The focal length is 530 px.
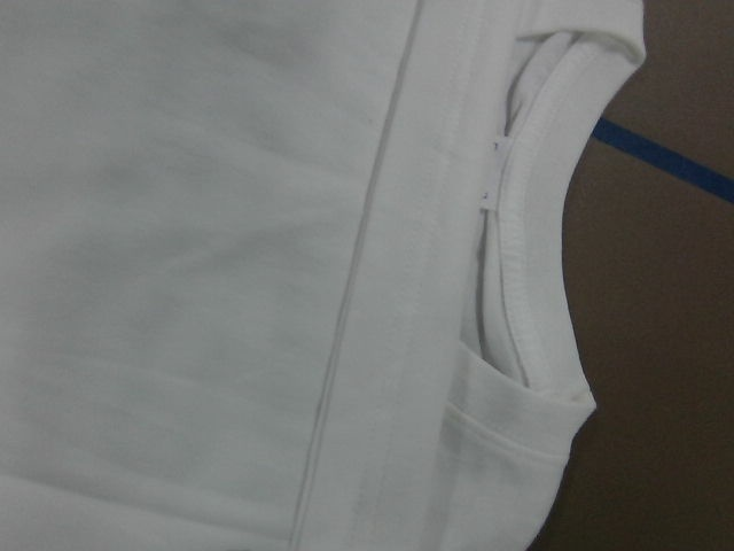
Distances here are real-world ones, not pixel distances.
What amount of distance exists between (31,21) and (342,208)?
0.396ft

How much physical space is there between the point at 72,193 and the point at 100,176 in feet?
0.03

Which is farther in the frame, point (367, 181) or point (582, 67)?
point (582, 67)

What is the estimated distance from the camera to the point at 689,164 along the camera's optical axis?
230mm

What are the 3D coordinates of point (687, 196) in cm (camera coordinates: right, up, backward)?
(13.7, 3.3, -22.8)

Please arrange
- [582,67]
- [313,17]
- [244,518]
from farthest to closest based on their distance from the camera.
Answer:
[582,67] > [313,17] > [244,518]

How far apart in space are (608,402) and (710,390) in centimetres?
4.9

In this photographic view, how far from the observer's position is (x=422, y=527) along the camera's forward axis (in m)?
0.19

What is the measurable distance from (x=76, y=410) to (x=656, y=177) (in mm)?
239

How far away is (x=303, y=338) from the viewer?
18.4cm

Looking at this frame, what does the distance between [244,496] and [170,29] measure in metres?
0.16

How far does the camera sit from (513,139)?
20.7cm

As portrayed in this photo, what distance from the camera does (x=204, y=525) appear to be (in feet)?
0.57

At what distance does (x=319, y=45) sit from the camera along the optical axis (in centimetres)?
19.5

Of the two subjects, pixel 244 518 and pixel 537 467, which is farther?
pixel 537 467

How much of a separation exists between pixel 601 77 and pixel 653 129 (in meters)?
0.03

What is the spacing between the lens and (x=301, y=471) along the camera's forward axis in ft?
0.59

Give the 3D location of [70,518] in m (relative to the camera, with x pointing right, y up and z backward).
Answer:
(-0.093, -0.077, -0.165)

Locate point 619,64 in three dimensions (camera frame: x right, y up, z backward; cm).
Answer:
(10.6, 8.8, -22.3)

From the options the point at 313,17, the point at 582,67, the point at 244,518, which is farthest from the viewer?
the point at 582,67

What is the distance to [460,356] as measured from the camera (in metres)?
0.20

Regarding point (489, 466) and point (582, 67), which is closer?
point (489, 466)

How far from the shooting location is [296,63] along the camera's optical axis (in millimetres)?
193
